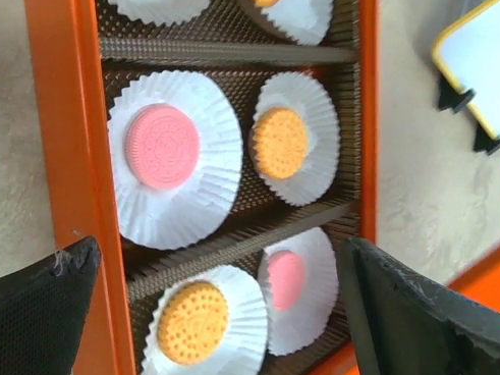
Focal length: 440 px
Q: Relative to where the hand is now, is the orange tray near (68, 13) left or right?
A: Left, judging by the image.
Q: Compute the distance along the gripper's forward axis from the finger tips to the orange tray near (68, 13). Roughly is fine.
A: Something like 7 centimeters.
